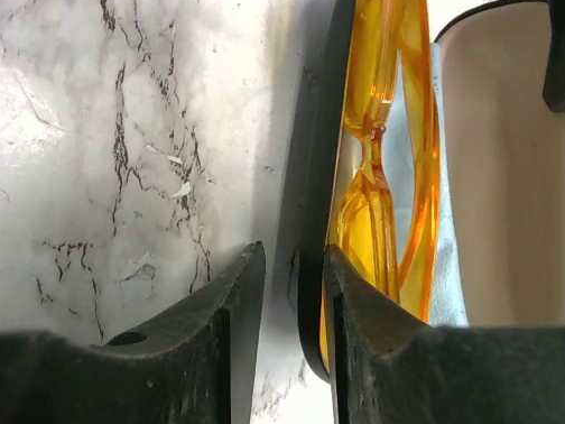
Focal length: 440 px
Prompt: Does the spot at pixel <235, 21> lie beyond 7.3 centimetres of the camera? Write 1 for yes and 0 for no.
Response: 1

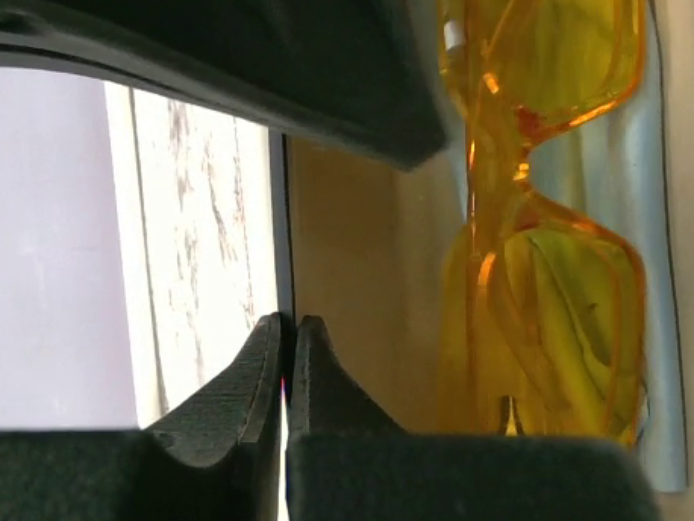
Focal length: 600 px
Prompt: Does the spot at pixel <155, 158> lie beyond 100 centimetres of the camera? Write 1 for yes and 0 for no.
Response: 0

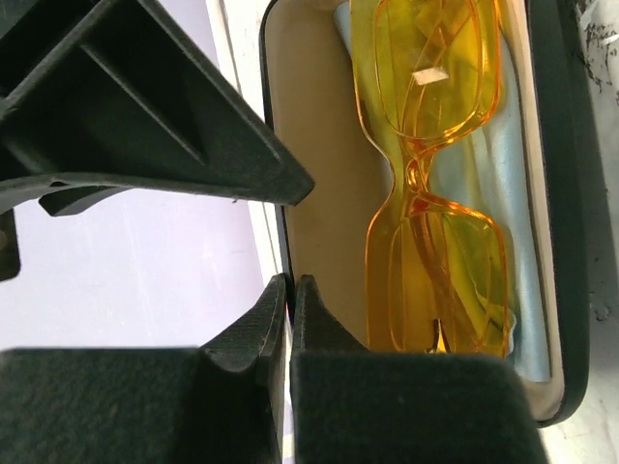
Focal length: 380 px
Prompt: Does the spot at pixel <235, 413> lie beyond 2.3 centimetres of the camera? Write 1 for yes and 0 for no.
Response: 1

